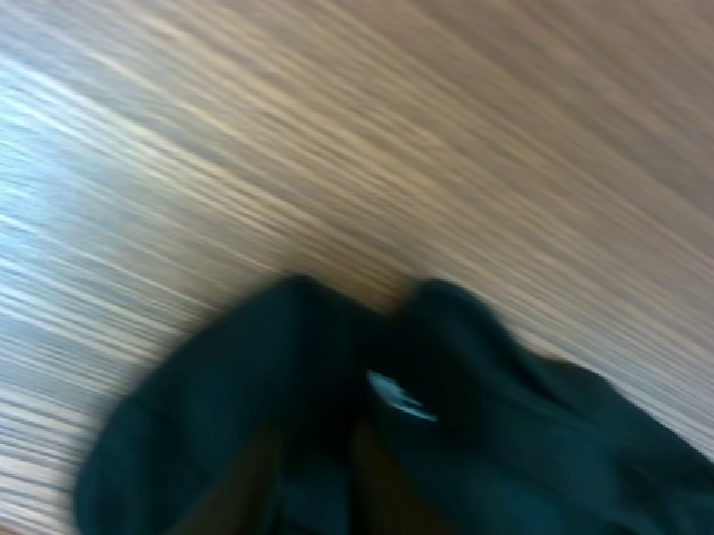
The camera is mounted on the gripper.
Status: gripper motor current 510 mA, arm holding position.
Operator: Identify the one closer to the camera: the small white label at [397, 393] or pixel [707, 381].
Robot: the small white label at [397, 393]
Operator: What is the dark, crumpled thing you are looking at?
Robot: It is a piece of dark fabric, possibly a garment.
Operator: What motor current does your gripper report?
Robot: My gripper reports a motor current of 510 mA.
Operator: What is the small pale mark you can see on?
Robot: The dark cloth
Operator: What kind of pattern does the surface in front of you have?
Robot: Streaky wood-grain lines
